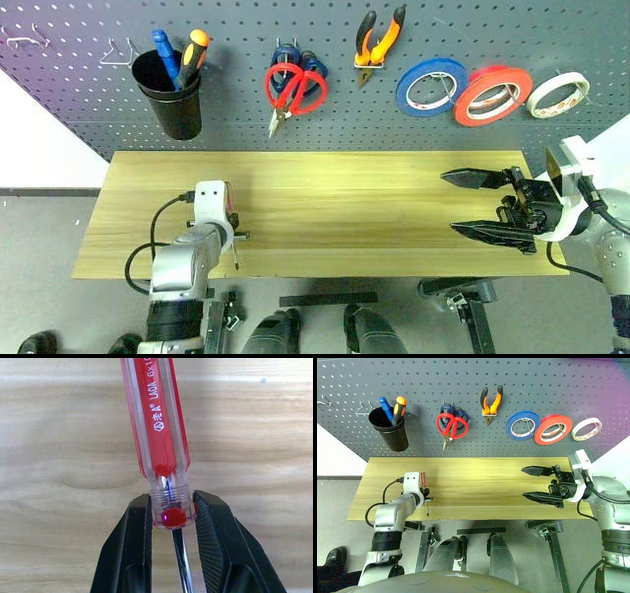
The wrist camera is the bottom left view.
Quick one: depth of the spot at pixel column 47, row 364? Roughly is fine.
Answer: 13 centimeters
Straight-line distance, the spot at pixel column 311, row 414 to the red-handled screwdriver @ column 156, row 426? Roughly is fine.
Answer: 10 centimeters
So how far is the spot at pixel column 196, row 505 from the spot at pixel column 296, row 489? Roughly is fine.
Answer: 7 centimeters
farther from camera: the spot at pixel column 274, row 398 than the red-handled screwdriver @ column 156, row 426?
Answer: yes
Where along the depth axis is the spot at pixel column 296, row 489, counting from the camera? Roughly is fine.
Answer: 12 centimeters
